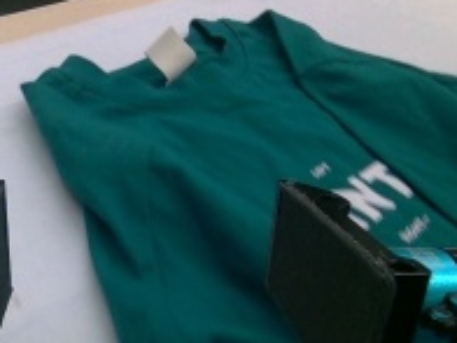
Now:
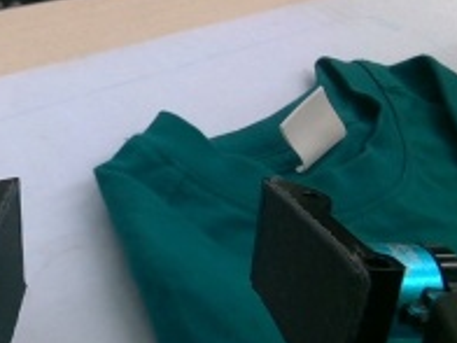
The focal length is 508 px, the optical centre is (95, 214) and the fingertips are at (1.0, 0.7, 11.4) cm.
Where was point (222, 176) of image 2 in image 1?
[109, 86]
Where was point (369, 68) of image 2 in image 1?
[228, 23]
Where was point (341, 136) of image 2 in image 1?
[193, 59]
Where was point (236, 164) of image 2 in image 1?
[120, 79]
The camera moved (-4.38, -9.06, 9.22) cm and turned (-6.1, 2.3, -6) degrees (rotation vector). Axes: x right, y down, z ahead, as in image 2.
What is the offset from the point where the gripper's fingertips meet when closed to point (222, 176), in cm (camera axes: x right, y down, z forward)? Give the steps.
Same point in image 1: (109, 86)
Lens distortion: small
Corrected for the turn = (109, 86) rotated by (6.1, -2.3, 6) degrees = (105, 28)
Parallax in y = 28 − 176 = -148 px
Pixels from centre = 28 − 214 = -186 px
Depth = (focal length × move down − pixels from centre × move ahead) / parallax = (508 × (-9.06) − (-186) × 9.22) / (-148) = (-4602.48 − (-1714.92)) / (-148) = -2887.56 / (-148) = 19.5 cm
Right of the camera = (x − centre x) × depth / focal length = (222 − 95) × 19.5 / 508 = 4.9 cm
Down from the camera = (y − centre y) × depth / focal length = (176 − 214) × 19.5 / 508 = -1.5 cm
From the fingertips = (right, down, depth) − fingertips = (4.9, -1.5, 19.5) − (1.0, 0.7, 11.4) = (3.9, -2.2, 8.1) cm
Between the fingers? no
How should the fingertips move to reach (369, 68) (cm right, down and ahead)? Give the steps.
Same point in image 1: (228, 23)
Lens distortion: small
Corrected for the turn = (228, 23) rotated by (6.1, -2.3, 6) degrees = (235, -24)
Parallax in x = 235 − 369 = -134 px
Pixels from centre = 235 − 95 = 140 px
Depth = (focal length × move right − pixels from centre × move ahead) / parallax = (508 × (-4.38) − 140 × 9.22) / (-134) = (-2225.04 − 1290.8) / (-134) = -3515.84 / (-134) = 26.2 cm
Right of the camera = (x − centre x) × depth / focal length = (369 − 95) × 26.2 / 508 = 14.1 cm
Down from the camera = (y − centre y) × depth / focal length = (68 − 214) × 26.2 / 508 = -7.5 cm
From the fingertips = (right, down, depth) − fingertips = (14.1, -7.5, 26.2) − (1.0, 0.7, 11.4) = (13.1, -8.2, 14.8) cm
Between the fingers? no
